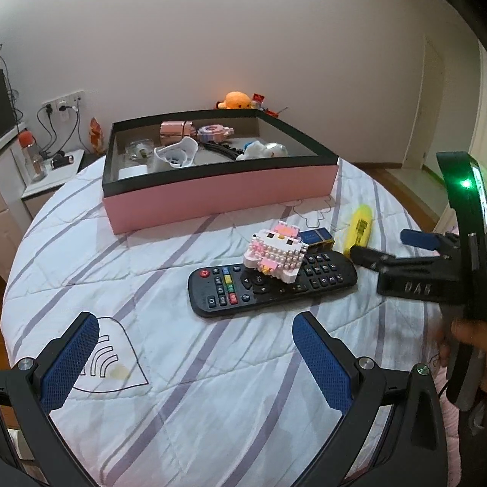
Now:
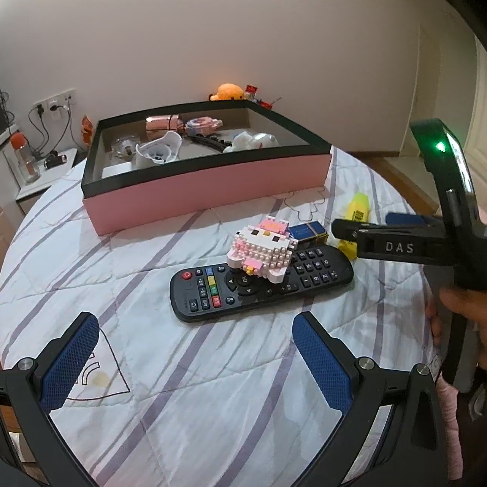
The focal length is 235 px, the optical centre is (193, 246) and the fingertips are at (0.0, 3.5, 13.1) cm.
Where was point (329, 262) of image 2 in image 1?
[336, 266]
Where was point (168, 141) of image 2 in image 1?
[185, 146]
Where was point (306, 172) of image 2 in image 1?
[314, 181]
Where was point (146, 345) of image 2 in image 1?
[164, 339]
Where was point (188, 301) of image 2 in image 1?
[206, 298]
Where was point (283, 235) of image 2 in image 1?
[295, 239]
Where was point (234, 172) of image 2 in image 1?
[247, 179]
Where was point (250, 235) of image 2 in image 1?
[266, 238]
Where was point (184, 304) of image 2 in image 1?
[202, 300]
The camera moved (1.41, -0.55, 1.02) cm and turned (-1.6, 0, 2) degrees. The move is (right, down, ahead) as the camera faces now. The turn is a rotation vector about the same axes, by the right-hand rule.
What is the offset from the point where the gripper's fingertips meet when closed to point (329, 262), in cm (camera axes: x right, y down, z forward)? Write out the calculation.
In image 1: (336, 266)
Lens distortion: too large to triangulate
Depth ~ 17.2 cm
Right of the camera ~ 11.4 cm
Down from the camera ~ 1.3 cm
From the fingertips = (right, down, depth) - fingertips = (11.4, 1.3, 17.2) - (0.0, 3.5, 13.1) = (11.4, -2.2, 4.1) cm
Would the fingertips close on that exact spot? no
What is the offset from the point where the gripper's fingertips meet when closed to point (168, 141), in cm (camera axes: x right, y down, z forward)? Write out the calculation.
In image 1: (185, 146)
Lens distortion: small
Without the rotation = (185, 146) rotated by (1.6, 0, -2) degrees = (181, 139)
Shift in x = 181 - 168 = 13 px
Pixels from centre = 181 - 193 = -12 px
Depth = (focal length * move right - pixels from centre * move ahead) / shift = (235 * 1.41 - (-12) * 1.02) / 13 = (331.35 - (-12.24)) / 13 = 343.59 / 13 = 26.4 cm
Right of the camera ~ -3.0 cm
Down from the camera ~ -12.8 cm
From the fingertips = (right, down, depth) - fingertips = (-3.0, -12.8, 26.4) - (0.0, 3.5, 13.1) = (-3.0, -16.3, 13.3) cm
Would the fingertips close on that exact spot? no
